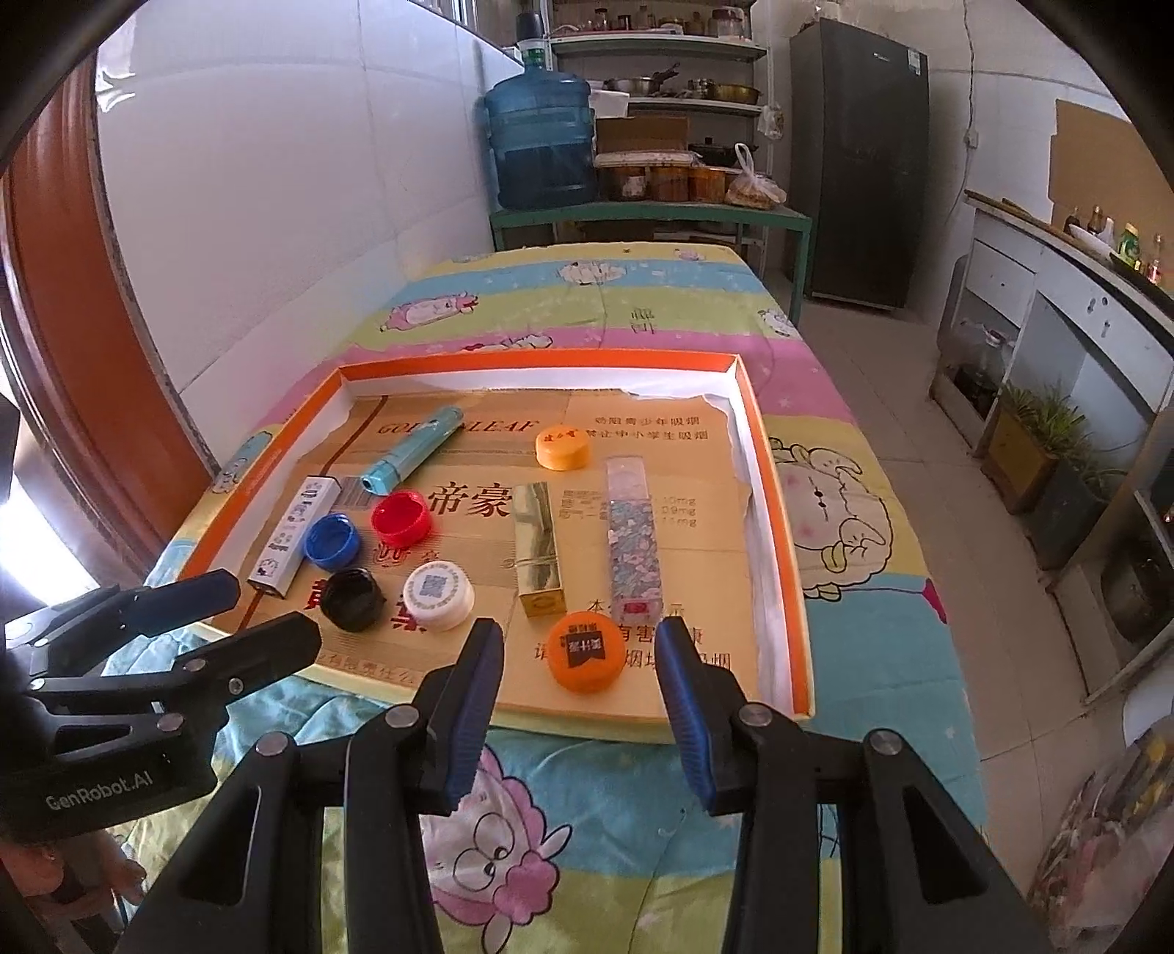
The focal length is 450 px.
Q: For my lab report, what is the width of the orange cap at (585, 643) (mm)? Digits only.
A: 29
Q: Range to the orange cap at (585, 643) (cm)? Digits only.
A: 15.9
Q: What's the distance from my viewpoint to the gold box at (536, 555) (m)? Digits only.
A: 0.181
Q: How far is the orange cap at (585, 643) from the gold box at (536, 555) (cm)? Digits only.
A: 4.3
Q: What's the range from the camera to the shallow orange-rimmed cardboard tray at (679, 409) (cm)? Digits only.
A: 27.3
